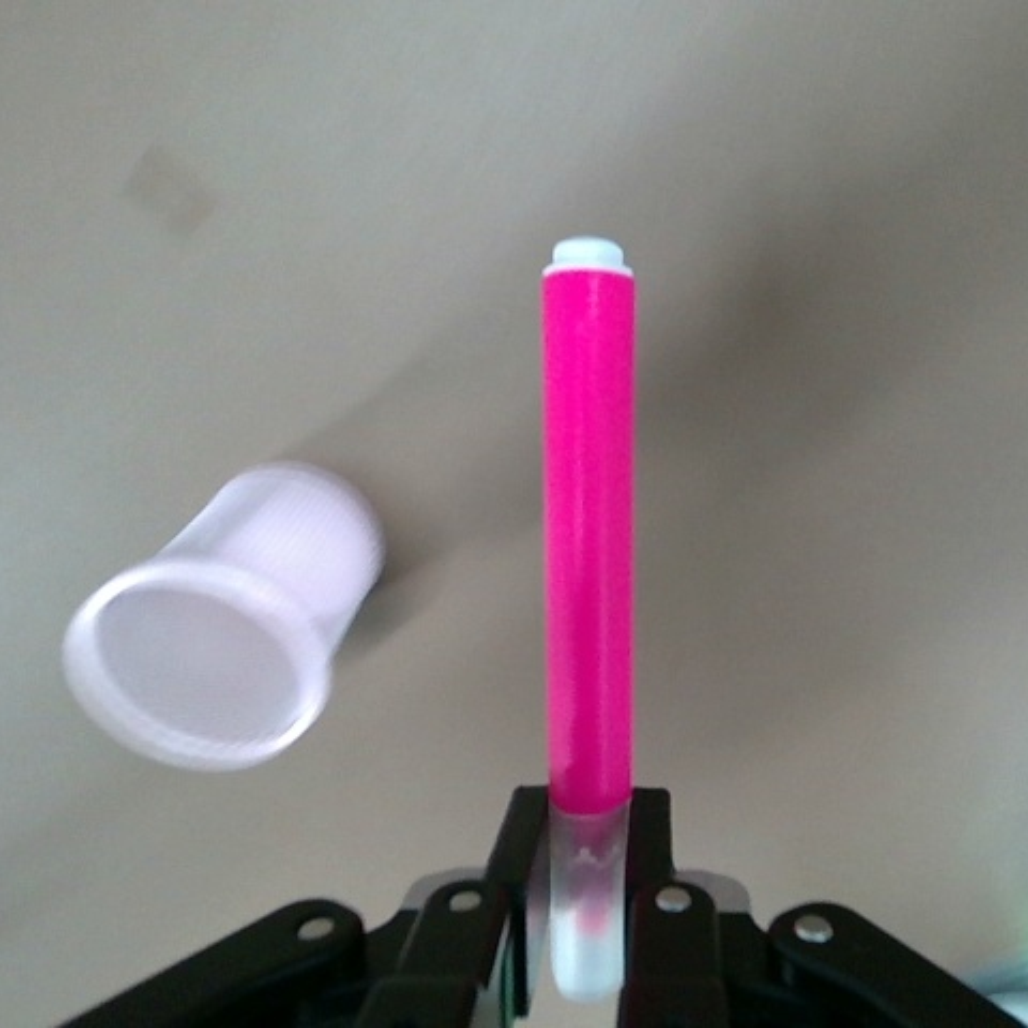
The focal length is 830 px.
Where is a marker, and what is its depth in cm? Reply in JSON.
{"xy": [587, 283], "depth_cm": 12.6}
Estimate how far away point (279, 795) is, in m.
0.467
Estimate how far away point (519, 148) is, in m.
0.309
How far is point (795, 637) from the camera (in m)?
0.422
